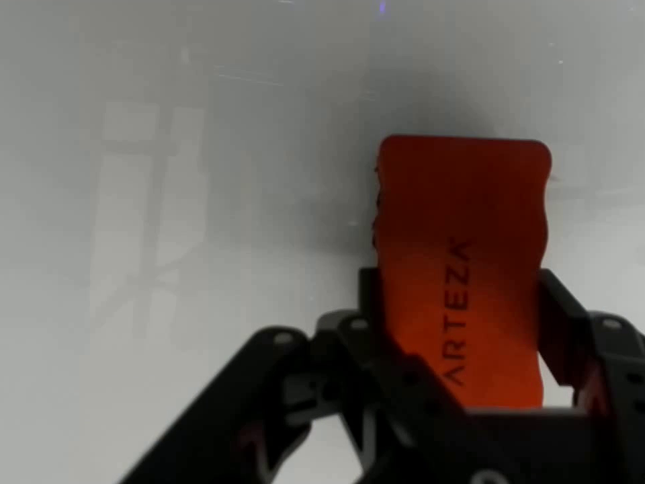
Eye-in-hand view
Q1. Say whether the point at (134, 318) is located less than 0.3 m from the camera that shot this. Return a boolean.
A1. true

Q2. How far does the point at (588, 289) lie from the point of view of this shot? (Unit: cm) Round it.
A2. 19

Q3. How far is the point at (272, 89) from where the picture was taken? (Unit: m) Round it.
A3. 0.17

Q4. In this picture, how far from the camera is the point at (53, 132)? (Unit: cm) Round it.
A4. 17

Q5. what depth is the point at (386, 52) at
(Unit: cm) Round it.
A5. 18

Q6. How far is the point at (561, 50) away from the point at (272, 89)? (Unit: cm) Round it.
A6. 11

